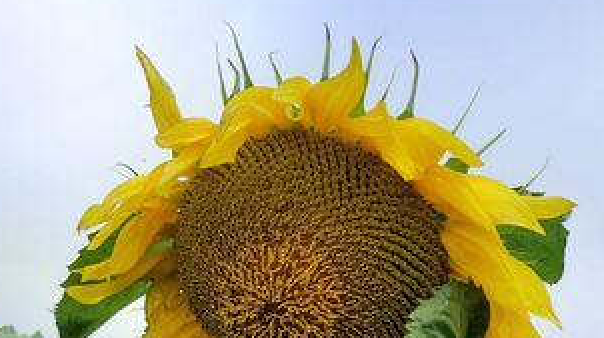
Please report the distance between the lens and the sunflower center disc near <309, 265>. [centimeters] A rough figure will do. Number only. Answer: 117
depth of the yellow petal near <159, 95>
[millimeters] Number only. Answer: 1209
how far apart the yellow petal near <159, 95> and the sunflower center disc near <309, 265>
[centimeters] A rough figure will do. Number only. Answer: 15
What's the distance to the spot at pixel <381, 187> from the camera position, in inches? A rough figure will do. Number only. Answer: 46
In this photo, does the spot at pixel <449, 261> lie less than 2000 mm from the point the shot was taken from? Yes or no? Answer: yes
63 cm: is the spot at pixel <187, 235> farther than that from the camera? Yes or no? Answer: yes
